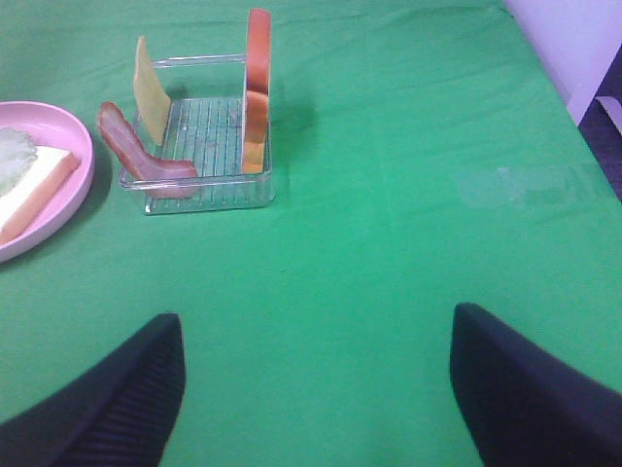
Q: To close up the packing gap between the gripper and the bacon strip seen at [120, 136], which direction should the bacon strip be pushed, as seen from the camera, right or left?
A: Right.
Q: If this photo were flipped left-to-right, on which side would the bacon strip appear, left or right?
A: Right.
